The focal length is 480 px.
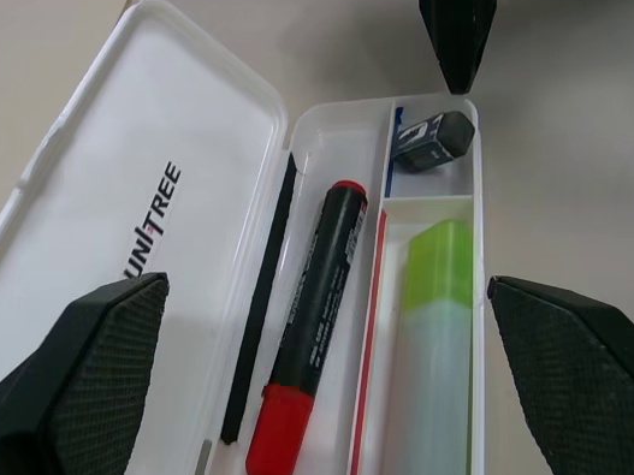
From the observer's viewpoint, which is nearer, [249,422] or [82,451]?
[82,451]

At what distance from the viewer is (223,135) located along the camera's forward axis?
0.613 ft

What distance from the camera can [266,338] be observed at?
16.7 centimetres

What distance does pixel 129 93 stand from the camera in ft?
0.518

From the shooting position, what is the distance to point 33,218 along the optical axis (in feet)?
0.407

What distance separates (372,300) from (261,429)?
56mm

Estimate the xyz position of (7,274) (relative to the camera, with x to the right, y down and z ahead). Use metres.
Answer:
(-0.079, 0.010, 0.116)

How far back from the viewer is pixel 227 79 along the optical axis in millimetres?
195

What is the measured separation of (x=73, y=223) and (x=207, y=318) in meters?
0.053

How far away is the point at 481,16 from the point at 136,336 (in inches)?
6.08

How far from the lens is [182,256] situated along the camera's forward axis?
15.8 cm

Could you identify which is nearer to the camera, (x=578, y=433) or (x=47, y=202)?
(x=578, y=433)

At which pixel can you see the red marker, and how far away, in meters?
(309, 326), 0.157 meters

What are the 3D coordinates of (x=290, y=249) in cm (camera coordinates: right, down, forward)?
(-1.1, 0.5, 18.7)

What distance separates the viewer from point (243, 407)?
0.153m

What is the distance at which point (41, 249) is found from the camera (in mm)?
123

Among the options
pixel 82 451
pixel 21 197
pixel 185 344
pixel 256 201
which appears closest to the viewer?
pixel 82 451

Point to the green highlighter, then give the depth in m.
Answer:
(431, 372), 0.139 m

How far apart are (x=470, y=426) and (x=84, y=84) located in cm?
15.4
